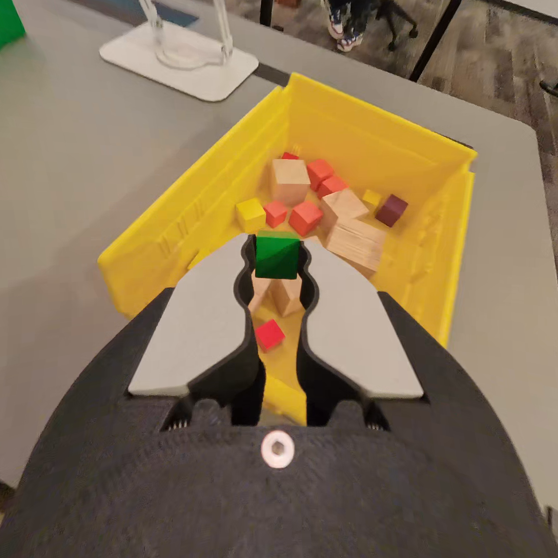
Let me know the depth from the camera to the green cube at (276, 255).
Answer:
128mm
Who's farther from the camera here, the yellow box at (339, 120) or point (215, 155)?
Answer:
the yellow box at (339, 120)
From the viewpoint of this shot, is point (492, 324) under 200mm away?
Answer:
no
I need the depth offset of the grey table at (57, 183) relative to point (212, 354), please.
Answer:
231mm
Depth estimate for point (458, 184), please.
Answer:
266mm
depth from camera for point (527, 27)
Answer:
2754mm
